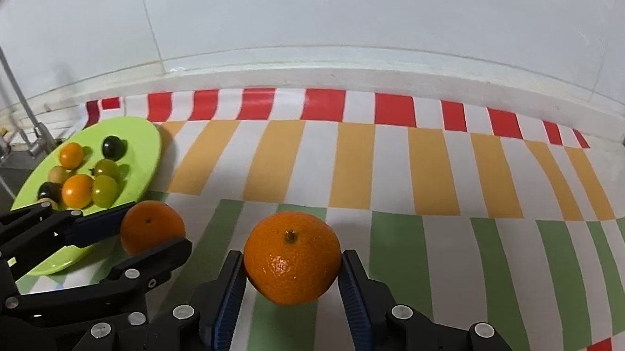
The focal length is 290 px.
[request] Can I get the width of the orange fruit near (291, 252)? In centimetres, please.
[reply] 3.7 cm.
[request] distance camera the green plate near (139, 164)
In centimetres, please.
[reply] 24.7 cm.
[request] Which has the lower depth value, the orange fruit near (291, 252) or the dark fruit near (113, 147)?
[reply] The orange fruit.
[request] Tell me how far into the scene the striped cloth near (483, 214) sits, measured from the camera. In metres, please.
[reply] 0.185 m.
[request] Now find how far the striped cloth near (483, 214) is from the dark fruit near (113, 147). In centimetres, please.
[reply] 35.0 cm.
